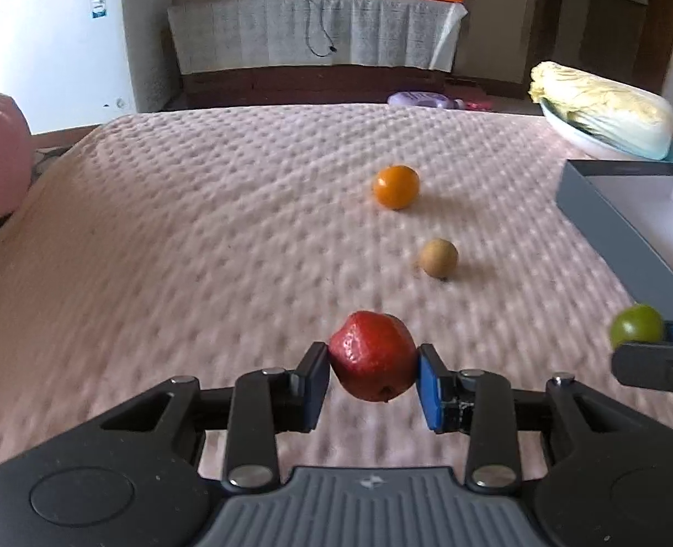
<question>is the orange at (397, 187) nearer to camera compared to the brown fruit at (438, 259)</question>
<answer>no</answer>
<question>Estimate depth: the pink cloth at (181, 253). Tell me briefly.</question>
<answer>26.9 cm.</answer>
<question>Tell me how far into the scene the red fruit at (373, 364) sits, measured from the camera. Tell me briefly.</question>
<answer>Roughly 14.4 cm.</answer>
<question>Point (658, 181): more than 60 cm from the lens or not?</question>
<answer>no</answer>
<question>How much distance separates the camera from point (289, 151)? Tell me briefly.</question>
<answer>37.7 cm.</answer>
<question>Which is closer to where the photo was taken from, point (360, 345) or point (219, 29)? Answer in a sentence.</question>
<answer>Point (360, 345) is closest.</answer>
